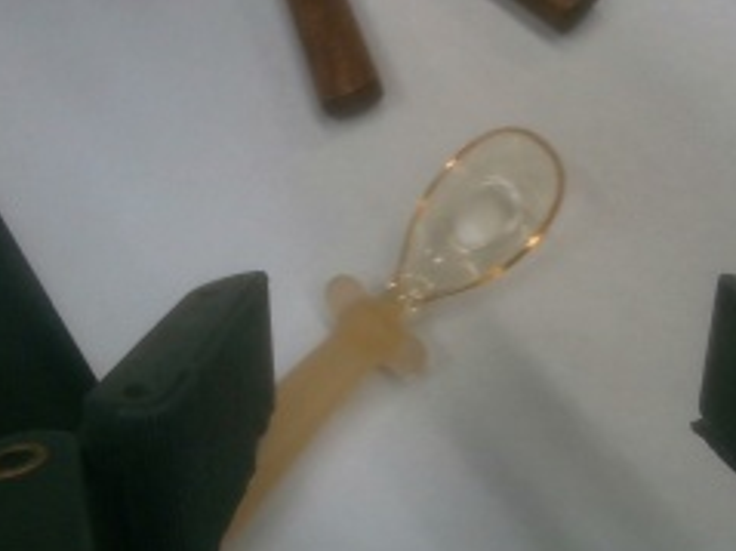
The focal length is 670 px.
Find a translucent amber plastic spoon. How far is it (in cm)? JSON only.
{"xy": [488, 201], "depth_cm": 16.3}
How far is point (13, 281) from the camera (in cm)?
22.9
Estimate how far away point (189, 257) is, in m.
0.163
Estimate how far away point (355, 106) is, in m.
0.173
